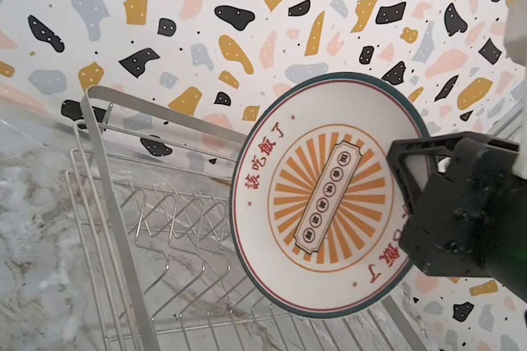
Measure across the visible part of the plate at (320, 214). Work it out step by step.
True size ≈ 17.8 cm
Edges: (309, 315), (341, 73)
Size in pixels = √((341 − 309)² + (315 − 73)²) = 244 px
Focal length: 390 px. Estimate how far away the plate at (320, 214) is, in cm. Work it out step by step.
Distance = focal length × true size ÷ size in pixels = 390 × 17.8 ÷ 244 = 28.5 cm
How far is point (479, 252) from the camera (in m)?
0.201
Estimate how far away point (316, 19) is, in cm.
52.4
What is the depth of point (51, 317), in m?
0.312
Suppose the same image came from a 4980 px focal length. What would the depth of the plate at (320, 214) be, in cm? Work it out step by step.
Distance = focal length × true size ÷ size in pixels = 4980 × 17.8 ÷ 244 = 363.3 cm
